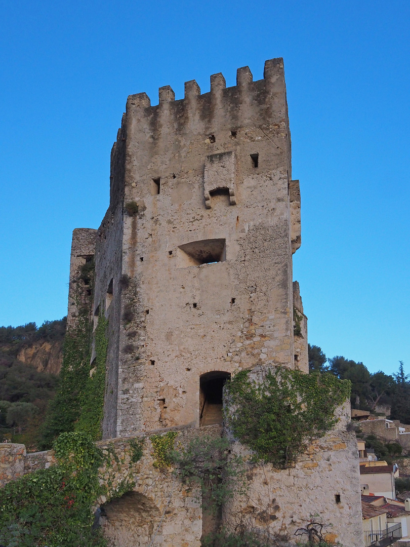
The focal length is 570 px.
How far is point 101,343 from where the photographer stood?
18.2 meters

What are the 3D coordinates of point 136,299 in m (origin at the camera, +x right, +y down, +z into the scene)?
(-1.93, 0.73, 16.27)

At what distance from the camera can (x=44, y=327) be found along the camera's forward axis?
62562mm

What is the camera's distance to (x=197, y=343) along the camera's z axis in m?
14.9

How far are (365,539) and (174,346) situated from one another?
13.0 m

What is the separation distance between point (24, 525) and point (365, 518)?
54.8 ft

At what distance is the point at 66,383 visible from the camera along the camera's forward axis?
20.1 meters

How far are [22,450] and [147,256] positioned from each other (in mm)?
7921

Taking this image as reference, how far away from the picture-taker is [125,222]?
17.2 m

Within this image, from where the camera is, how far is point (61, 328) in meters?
60.9

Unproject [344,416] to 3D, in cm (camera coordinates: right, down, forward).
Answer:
(290, 295, 1186)

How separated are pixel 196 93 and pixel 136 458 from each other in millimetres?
11174

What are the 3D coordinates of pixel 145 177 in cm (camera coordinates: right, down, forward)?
(-183, -292, 1744)

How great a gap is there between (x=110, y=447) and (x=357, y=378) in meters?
59.3

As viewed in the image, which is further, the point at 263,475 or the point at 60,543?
the point at 263,475

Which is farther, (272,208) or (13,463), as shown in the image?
(272,208)

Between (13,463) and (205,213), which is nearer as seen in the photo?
(13,463)

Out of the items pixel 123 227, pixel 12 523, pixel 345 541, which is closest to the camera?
pixel 12 523

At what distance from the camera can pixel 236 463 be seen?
12.1m

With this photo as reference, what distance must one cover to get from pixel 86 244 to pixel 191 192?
25.8 ft

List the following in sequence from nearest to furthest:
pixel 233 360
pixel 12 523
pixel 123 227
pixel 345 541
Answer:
pixel 12 523, pixel 345 541, pixel 233 360, pixel 123 227

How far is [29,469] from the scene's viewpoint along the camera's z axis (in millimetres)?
9484

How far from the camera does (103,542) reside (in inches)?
392
